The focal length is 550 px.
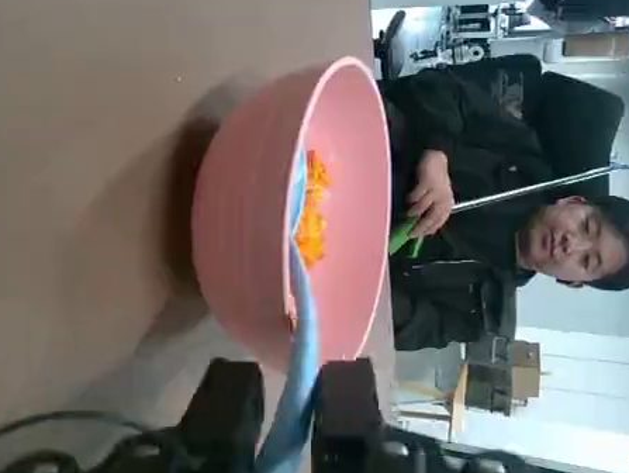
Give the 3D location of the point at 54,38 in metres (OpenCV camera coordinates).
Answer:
(-0.071, -0.054, 0.146)

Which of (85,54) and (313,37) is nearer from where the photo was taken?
(85,54)

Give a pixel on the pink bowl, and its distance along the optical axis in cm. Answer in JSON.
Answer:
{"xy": [253, 223], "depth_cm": 17.4}

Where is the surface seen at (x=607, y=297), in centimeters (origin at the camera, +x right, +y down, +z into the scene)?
(288.2, 59.9, 529.5)

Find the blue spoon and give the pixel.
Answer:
(296,335)

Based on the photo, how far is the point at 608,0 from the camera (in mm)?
1667

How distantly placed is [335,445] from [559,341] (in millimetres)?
5419

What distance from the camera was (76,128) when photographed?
15.7 centimetres

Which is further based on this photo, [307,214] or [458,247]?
[458,247]

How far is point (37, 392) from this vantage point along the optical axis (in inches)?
5.97

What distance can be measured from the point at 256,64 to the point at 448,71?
0.990m

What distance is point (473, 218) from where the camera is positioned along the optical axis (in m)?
1.113

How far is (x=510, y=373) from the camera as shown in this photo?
9.227 ft

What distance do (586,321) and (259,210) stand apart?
5.648 meters

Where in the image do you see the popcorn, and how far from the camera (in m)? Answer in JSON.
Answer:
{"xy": [315, 211], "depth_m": 0.266}

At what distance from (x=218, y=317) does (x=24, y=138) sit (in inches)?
3.60

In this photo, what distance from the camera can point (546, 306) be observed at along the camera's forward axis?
5350 millimetres

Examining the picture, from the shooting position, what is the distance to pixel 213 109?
22.8cm

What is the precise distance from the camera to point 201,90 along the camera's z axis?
8.61 inches
